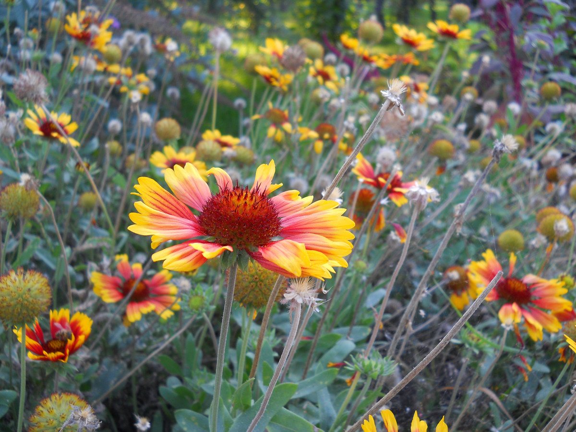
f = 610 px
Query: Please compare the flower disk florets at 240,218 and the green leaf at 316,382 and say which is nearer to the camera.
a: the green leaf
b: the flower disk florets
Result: b: the flower disk florets
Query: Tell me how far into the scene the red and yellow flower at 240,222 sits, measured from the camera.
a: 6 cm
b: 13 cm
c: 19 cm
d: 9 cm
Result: c: 19 cm
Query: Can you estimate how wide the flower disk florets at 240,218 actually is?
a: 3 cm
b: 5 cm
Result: a: 3 cm
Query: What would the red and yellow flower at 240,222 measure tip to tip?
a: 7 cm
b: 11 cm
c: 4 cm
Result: a: 7 cm
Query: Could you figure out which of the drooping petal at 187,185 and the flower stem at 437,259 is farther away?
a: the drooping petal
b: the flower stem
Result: b: the flower stem
